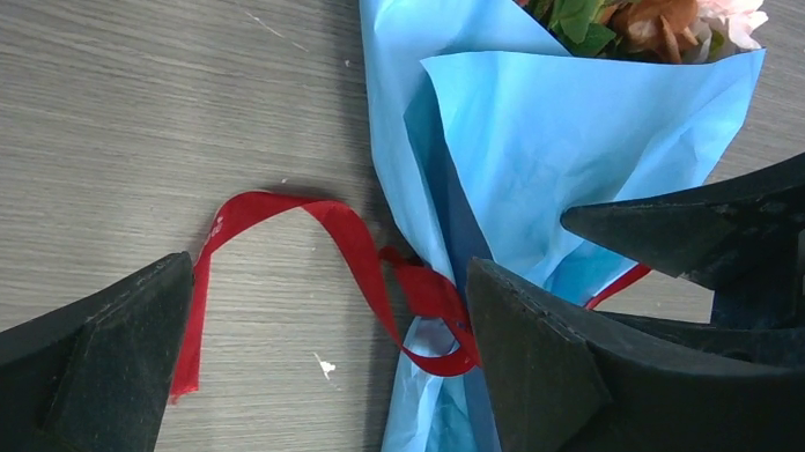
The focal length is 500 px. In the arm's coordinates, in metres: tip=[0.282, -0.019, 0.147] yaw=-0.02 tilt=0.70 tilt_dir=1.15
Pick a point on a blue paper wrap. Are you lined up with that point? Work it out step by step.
Blue paper wrap: at (522, 131)
Where the gripper would land if lowered vertically: (251, 181)
Error right in the image ≈ 0.115 m
Error up in the image ≈ 0.031 m
Image right, in the arm's axes = (cos(yaw), sin(yaw)) = (cos(-0.02), sin(-0.02)) = (1.000, -0.020)
Image up, in the arm's axes = (-sin(yaw), cos(yaw)) = (0.020, 1.000)
Move = error right × image right + error up × image up = 0.115 × (1.000, -0.020) + 0.031 × (0.020, 1.000) = (0.116, 0.029) m
Goal = tip + move = (0.282, -0.019) + (0.116, 0.029) = (0.398, 0.010) m
Length of the move = √(0.116² + 0.029²) = 0.120 m
Lined up (within 0.02 m)? 0.120 ≥ 0.02, so no
